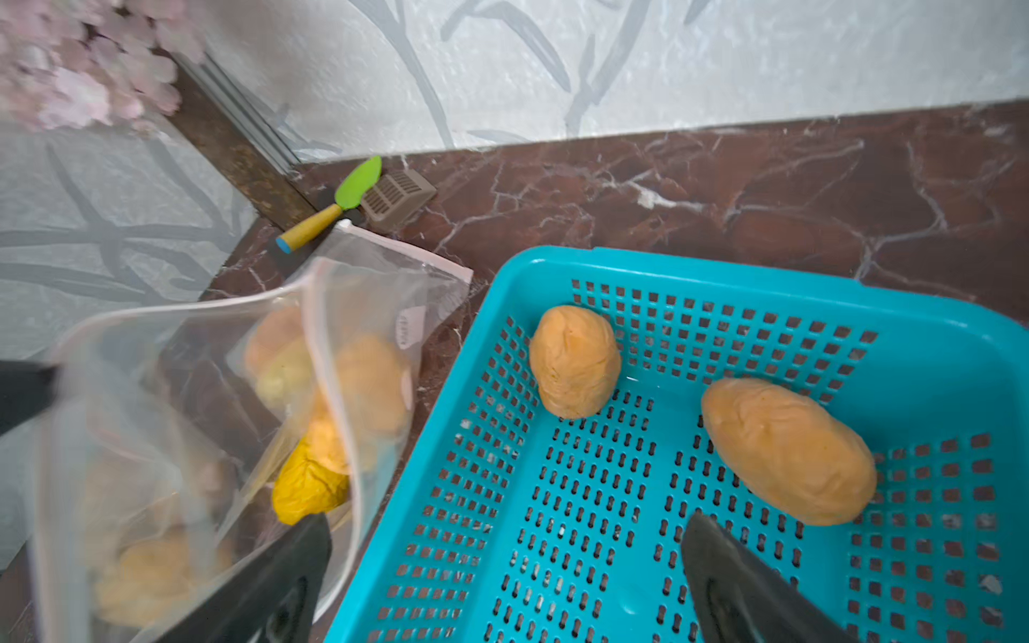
> Suppose the lens faces south horizontally: is the wrinkled yellow potato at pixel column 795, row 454 more to the west or east of the image centre?
[a] west
[b] east
[a]
> With x growing to the right, is centre_x minus the wrinkled yellow potato's x greater than zero?
[a] no
[b] yes
[a]
